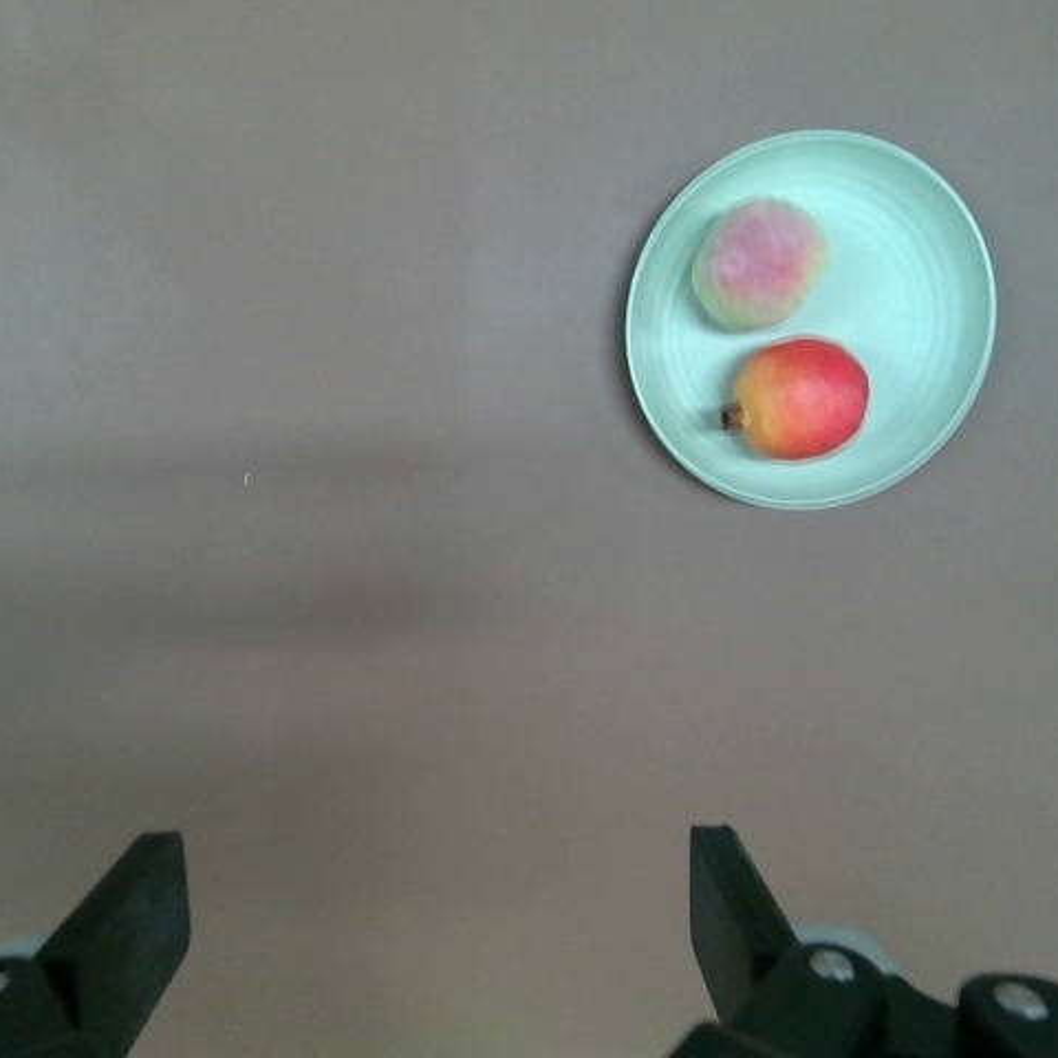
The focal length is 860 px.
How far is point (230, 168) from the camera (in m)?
0.542
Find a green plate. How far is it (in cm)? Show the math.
Location: (902, 296)
Opposite edges: (811, 131), (811, 508)
Size in the image = 508 - 131 = 377 px
True size: about 23.2 cm
Distance from the camera = focal length * true size / size in the image = 860 * 23.2 / 377 = 52.9 cm
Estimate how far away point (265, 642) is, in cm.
60.4
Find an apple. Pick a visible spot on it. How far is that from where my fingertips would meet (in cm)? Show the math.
Where the fingertips would meet: at (438, 843), depth: about 16.4 cm
Apple: at (801, 391), depth: about 49.2 cm
Ahead = object depth - fingertip depth = 49.2 - 16.4 = 32.8 cm
Right of the fingertips: about 18.8 cm
Down from the fingertips: about -14.1 cm
Distance = sqrt(ahead^2 + right^2 + down^2) = sqrt(32.8^2 + 18.8^2 + (-14.1)^2) = 40.3 cm
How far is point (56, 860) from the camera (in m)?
0.648
